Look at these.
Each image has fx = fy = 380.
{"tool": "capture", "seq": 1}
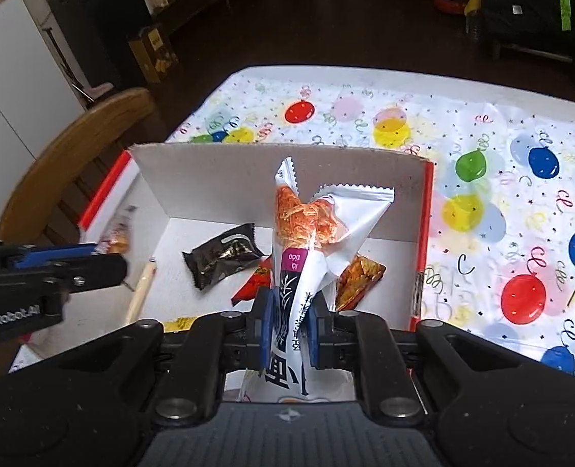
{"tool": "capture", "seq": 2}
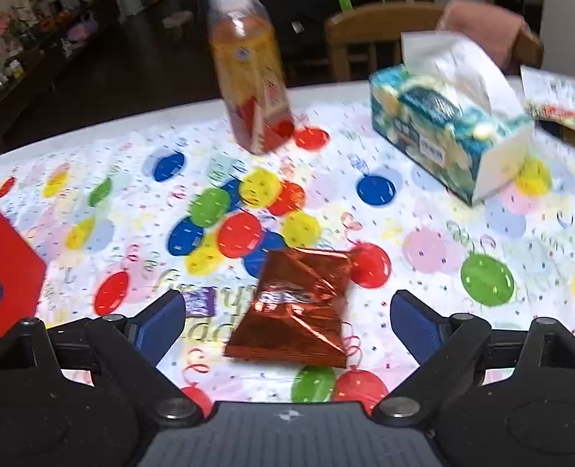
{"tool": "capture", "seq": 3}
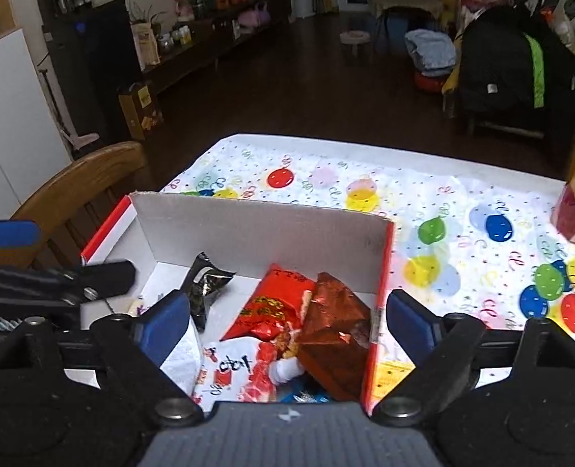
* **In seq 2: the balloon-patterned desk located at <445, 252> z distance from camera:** 30.0 cm
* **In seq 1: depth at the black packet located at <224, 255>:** 33.7 cm
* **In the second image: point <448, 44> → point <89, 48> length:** 395.7 cm
